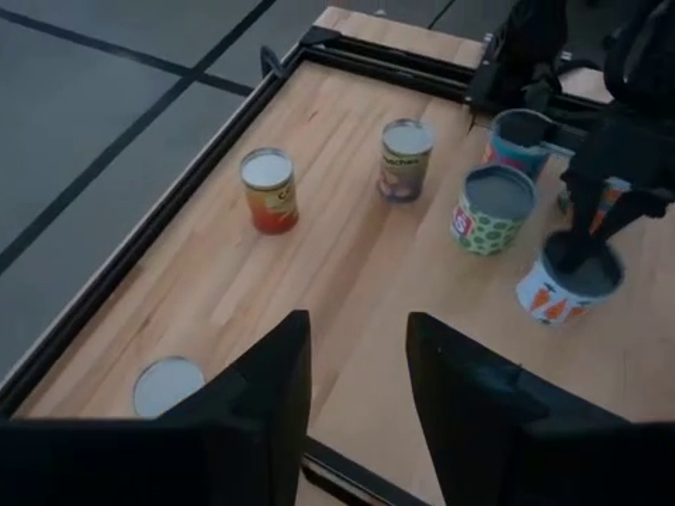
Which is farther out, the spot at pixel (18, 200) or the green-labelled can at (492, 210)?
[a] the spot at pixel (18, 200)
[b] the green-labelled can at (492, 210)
[a]
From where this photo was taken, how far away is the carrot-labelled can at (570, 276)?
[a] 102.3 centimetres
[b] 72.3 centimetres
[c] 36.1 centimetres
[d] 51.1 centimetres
[c]
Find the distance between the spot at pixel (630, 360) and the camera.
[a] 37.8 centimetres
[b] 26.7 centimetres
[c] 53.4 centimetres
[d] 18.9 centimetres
[c]
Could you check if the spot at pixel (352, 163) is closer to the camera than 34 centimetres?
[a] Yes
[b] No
[b]
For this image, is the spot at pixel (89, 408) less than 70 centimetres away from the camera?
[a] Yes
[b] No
[a]
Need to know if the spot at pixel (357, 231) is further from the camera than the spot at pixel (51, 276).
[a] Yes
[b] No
[b]
